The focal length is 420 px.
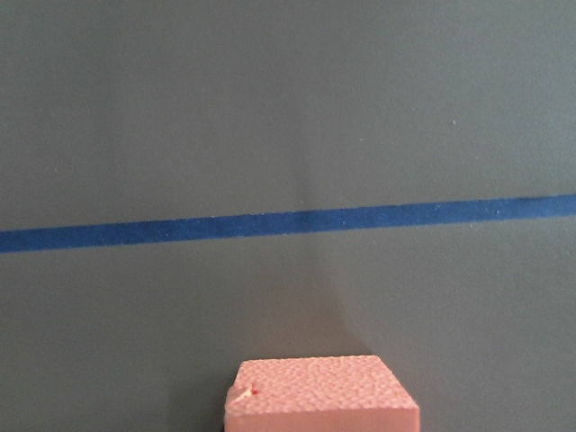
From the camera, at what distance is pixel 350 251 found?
0.186m

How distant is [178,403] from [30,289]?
83mm

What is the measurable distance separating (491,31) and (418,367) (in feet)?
0.517

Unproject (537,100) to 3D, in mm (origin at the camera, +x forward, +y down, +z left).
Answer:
(193, -55, -115)

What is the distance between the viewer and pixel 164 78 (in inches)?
7.58

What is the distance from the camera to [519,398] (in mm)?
182

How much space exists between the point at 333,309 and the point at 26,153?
15.5cm

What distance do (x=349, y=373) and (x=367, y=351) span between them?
2.7cm

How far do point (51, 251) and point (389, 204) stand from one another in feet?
0.498

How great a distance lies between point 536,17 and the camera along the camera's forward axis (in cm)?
19.5

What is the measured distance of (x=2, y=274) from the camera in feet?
0.605

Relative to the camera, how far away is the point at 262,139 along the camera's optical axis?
0.190m

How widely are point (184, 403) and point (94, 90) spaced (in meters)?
0.146

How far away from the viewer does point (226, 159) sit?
190mm

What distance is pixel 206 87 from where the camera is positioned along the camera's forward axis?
192 millimetres

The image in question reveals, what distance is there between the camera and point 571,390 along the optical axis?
182 millimetres

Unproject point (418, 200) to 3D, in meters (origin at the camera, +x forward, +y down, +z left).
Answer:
(0.189, -0.008, -0.059)

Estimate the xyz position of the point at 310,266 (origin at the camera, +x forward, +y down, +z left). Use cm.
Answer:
(18.6, 2.1, -1.0)
